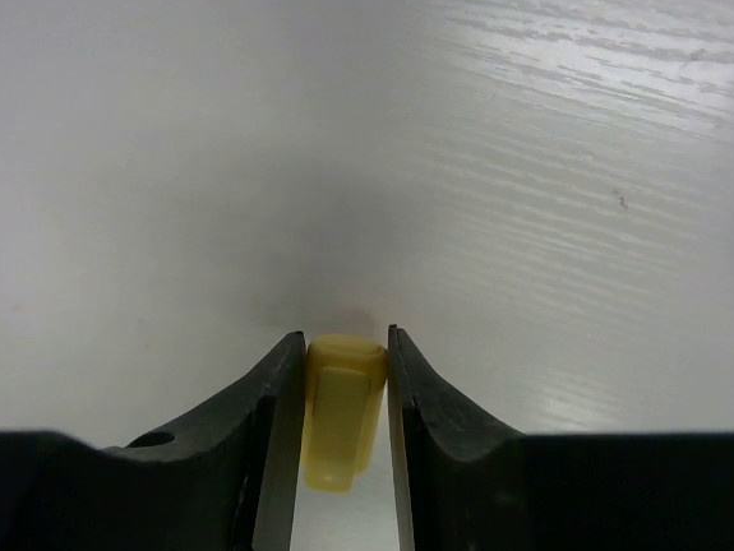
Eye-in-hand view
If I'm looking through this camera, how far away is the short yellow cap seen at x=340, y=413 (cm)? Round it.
In camera coordinates, the short yellow cap seen at x=340, y=413 has a depth of 14 centimetres.
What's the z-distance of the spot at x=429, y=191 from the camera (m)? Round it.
The range from the camera to the spot at x=429, y=191 is 0.16 metres.
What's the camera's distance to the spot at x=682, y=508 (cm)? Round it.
The range from the camera to the spot at x=682, y=508 is 3 centimetres.
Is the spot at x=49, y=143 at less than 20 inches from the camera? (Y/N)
Y.
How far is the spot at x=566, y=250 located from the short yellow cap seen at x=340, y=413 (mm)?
From the spot at x=566, y=250 to the short yellow cap seen at x=340, y=413 it is 85 millimetres.
